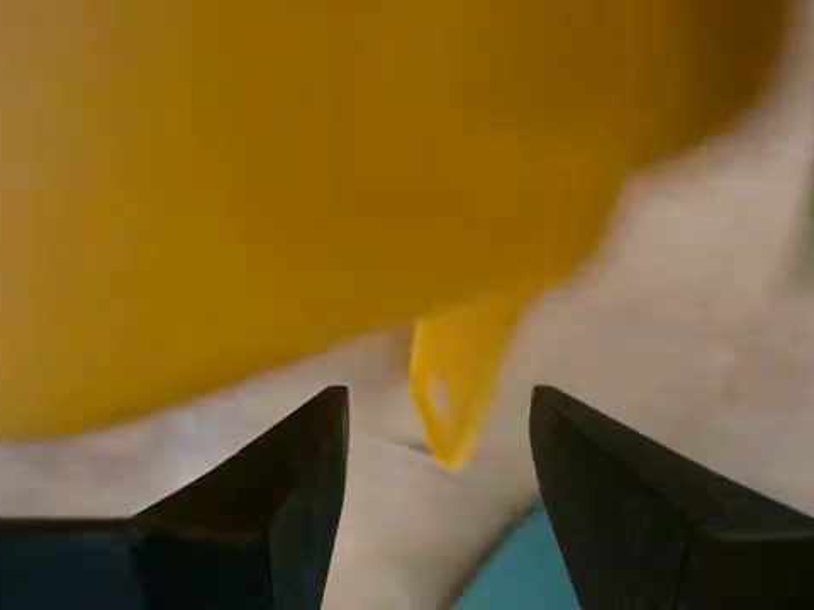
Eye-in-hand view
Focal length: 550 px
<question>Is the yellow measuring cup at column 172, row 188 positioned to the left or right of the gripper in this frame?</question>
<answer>From what I can see, left.</answer>
